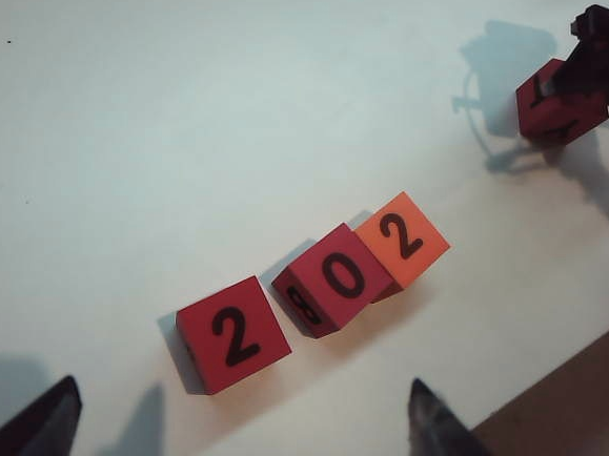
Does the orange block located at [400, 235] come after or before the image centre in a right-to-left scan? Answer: Before
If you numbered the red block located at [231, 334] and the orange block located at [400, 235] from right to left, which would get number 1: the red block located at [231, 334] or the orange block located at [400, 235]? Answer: The orange block
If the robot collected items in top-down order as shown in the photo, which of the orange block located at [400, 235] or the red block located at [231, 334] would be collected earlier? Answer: The orange block
